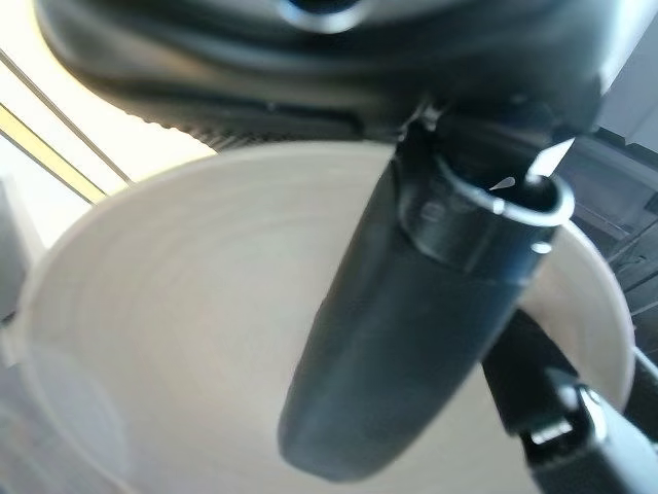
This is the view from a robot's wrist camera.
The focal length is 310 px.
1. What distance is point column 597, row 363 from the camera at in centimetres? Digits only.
8.7
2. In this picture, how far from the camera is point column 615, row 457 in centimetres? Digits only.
6.4
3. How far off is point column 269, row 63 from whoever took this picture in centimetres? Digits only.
5.0
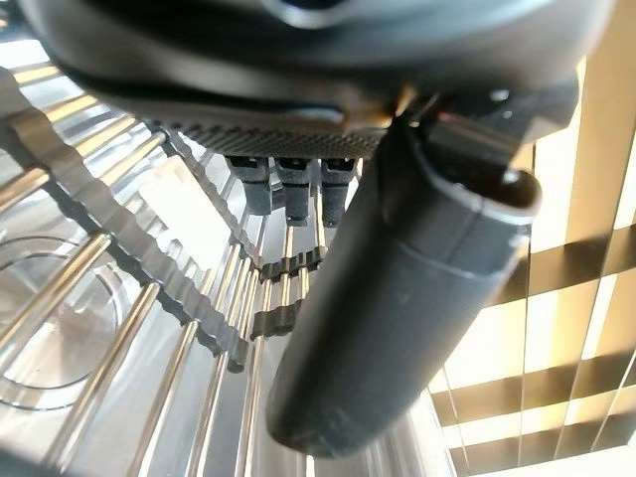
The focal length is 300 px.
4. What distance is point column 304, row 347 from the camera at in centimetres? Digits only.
6.5
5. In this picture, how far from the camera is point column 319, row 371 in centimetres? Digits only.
6.2
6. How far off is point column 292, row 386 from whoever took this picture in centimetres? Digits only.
6.7
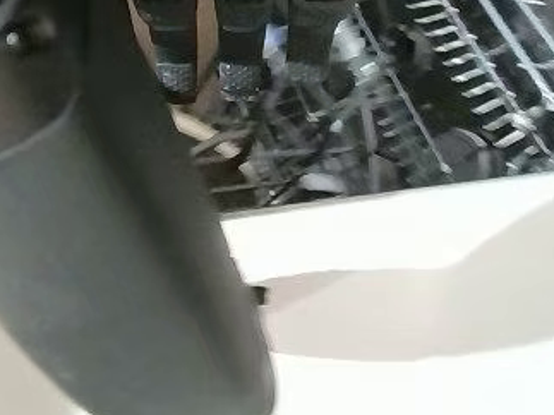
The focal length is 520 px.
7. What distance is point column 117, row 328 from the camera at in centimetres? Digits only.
5.8
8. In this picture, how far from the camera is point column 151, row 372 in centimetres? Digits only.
6.4
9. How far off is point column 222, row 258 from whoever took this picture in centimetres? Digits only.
6.6
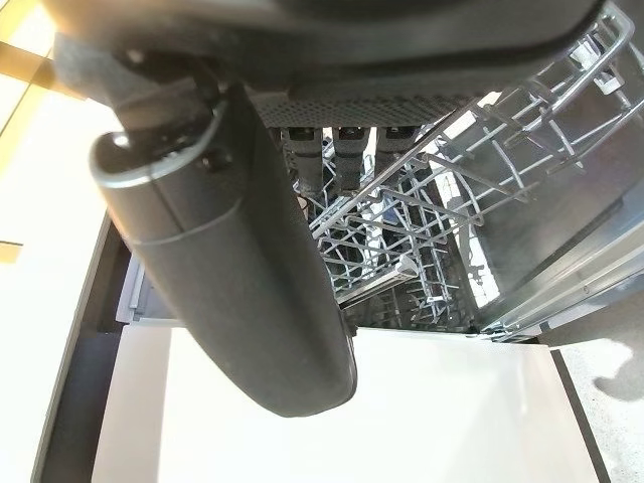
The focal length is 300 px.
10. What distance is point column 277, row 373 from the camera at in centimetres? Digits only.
6.9
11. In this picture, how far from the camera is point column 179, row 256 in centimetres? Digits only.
5.0
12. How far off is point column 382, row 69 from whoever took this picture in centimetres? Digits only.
4.6
